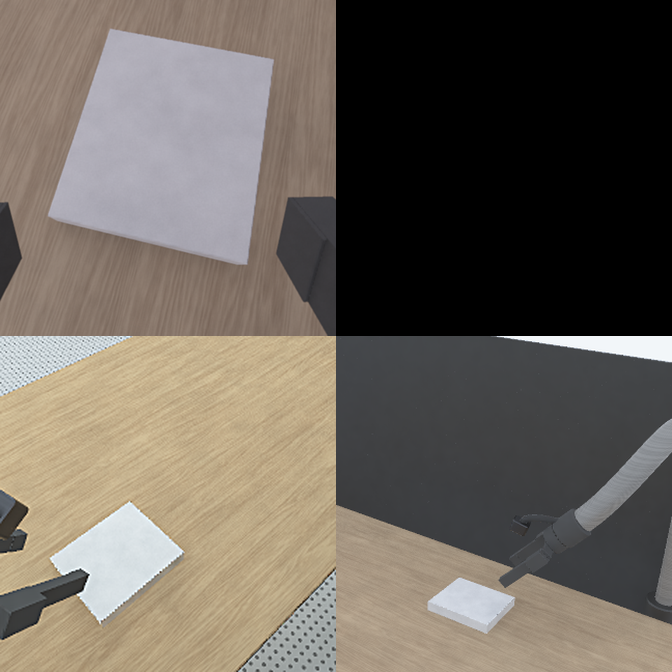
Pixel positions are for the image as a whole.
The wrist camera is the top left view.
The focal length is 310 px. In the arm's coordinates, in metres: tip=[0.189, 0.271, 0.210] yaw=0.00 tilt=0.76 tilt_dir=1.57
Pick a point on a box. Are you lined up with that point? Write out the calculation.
Box: pixel (169, 147)
Where the gripper would land if it went straight down: (148, 249)
Offset right in the picture ≈ 0.015 m
Offset up in the picture ≈ 0.065 m
Picture right, in the arm's axes = (cos(yaw), sin(yaw)) = (cos(0.00), sin(0.00)) = (1.000, 0.000)
Picture up, in the arm's axes = (-sin(yaw), cos(yaw)) = (0.000, 1.000)
Move = offset right * picture right + offset up * picture up = 0.015 * (1.000, 0.000) + 0.065 * (0.000, 1.000) = (0.015, 0.065) m
Goal = tip + move = (0.189, 0.271) + (0.015, 0.065) = (0.204, 0.336) m
Length of the move = sqrt(0.015^2 + 0.065^2) = 0.067 m
Lined up (within 0.02 m)? 0.067 >= 0.02, so no
